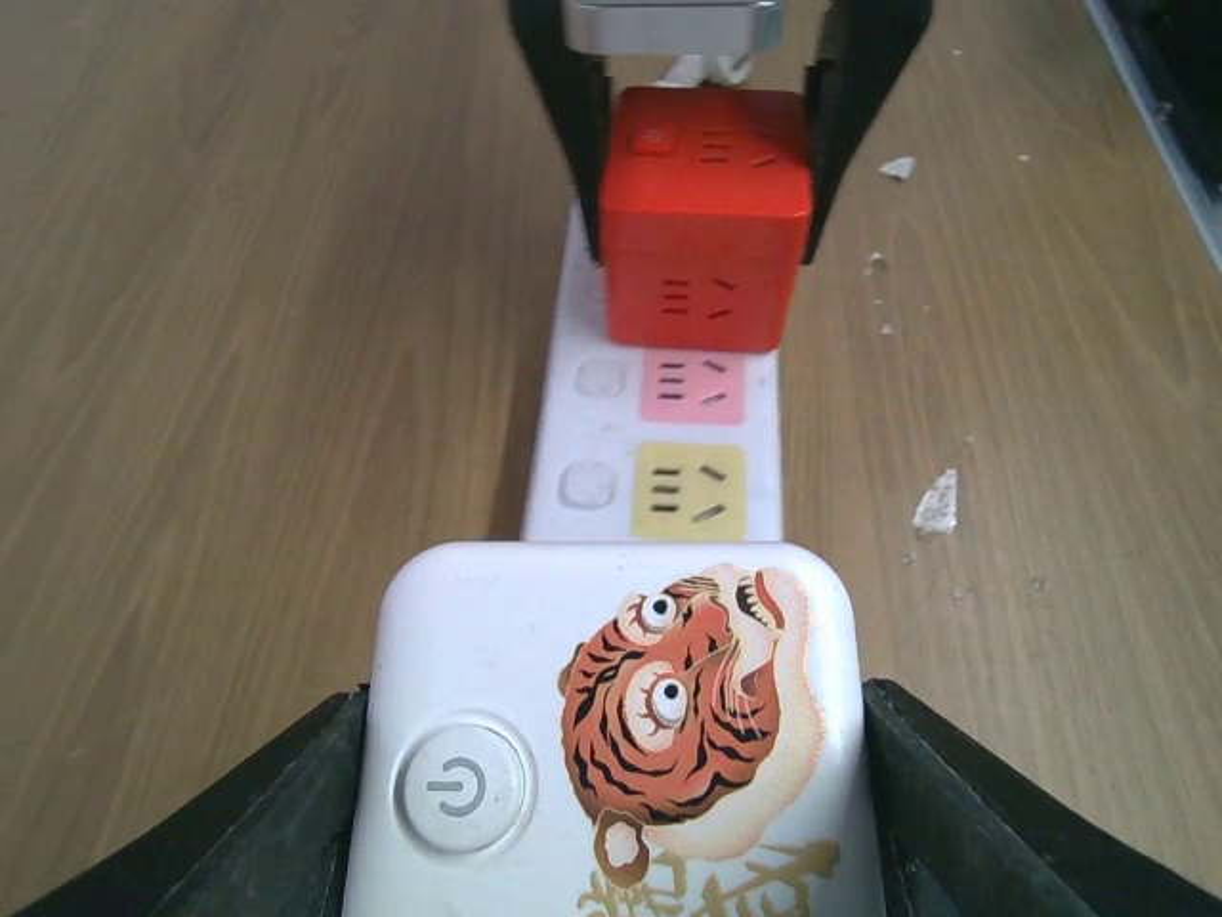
With one ping from a sonar on the camera, would it pick up the echo off the white plug near (x=611, y=746) after the one off the red plug near (x=703, y=211)?
Answer:
no
Sweeping your gaze up the frame from its lower edge, which would you notice first, the white plug near (x=611, y=746) or the red plug near (x=703, y=211)?
Answer:
the white plug
For which would a laser rangefinder at the camera measure a longer light flight time: the red plug near (x=703, y=211) or the white plug near (x=611, y=746)?
Answer:
the red plug
Ranked by vertical place in the image, with rank 1 nearest the top edge, which of the white plug near (x=611, y=746) or the red plug near (x=703, y=211) has the lower-numbered rank?
Answer:
the red plug
